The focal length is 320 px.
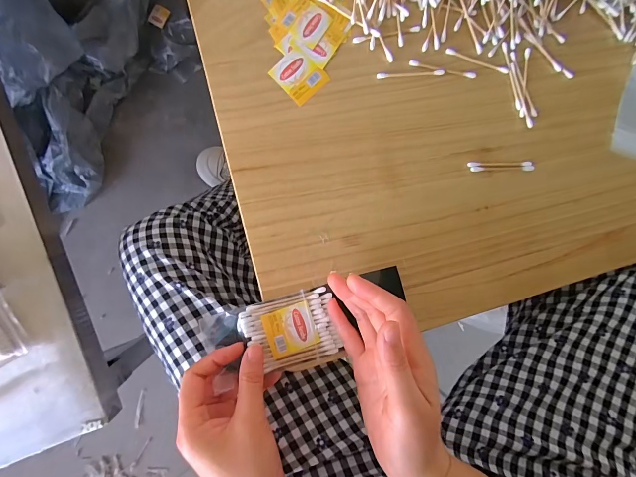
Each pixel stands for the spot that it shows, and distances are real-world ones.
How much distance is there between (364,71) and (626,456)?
0.441 meters

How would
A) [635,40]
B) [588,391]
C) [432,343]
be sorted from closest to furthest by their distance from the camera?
[588,391] → [635,40] → [432,343]

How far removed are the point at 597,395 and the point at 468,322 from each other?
1.975 ft

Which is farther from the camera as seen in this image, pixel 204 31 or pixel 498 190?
pixel 498 190

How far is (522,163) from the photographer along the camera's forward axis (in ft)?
1.088

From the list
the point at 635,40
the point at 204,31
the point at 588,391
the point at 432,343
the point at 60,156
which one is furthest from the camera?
the point at 432,343

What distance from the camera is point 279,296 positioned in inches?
11.11

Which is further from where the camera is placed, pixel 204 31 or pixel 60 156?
pixel 60 156

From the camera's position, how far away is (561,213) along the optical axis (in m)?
0.345

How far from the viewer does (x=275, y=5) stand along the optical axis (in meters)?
0.296

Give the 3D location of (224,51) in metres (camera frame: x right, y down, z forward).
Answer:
(-0.084, -0.168, 0.285)

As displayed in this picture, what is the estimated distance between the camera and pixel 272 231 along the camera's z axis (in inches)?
11.21

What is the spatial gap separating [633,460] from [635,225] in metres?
0.241

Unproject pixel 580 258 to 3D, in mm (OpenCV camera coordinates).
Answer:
(288, 22, 348)

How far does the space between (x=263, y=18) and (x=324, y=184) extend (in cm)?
16.3

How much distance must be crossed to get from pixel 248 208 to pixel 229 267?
11.8 centimetres

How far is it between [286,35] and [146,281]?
0.273m

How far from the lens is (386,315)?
243 millimetres

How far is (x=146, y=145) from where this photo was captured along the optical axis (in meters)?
0.754

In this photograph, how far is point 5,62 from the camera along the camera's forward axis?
1.851 ft

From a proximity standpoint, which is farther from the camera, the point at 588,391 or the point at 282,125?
the point at 588,391

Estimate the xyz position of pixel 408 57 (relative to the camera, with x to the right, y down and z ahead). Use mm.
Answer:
(90, -180, 316)

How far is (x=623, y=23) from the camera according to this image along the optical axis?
36.4 cm
